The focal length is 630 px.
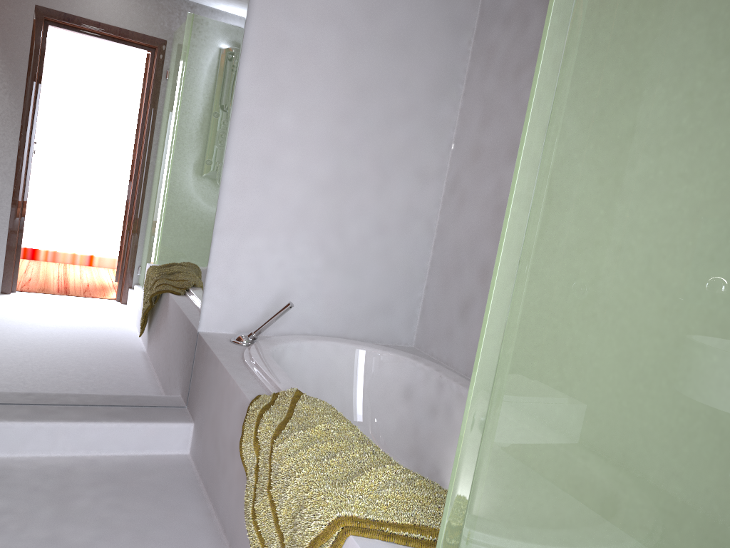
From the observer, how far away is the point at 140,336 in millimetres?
2499

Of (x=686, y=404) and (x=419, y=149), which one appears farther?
(x=419, y=149)

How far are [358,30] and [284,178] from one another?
707mm

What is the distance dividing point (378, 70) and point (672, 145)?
2143 mm

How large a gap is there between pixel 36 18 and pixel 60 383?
1.31 metres

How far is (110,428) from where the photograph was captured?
2.36 meters

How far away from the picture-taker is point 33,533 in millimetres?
1812

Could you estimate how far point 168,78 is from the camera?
2374 mm

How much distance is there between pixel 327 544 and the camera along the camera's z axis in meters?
1.29

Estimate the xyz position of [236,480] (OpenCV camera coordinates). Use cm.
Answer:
(-39, 63, 193)

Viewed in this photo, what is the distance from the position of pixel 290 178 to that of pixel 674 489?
2.17 meters

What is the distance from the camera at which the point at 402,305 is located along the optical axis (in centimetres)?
302

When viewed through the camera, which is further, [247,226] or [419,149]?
[419,149]

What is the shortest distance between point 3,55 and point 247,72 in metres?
0.85

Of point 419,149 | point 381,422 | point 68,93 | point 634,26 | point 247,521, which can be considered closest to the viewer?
point 634,26

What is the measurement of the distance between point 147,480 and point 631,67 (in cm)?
205

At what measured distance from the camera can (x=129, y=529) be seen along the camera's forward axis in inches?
75.4

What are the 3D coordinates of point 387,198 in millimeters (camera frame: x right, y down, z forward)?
(102, -346, 2881)

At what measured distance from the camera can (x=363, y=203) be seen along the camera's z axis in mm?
2837

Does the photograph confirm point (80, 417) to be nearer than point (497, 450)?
No

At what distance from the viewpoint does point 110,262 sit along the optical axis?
240 centimetres

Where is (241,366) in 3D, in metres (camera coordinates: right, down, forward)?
(-0.44, 0.33, 2.24)

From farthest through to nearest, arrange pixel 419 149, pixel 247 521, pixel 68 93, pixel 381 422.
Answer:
pixel 419 149 > pixel 381 422 > pixel 68 93 > pixel 247 521
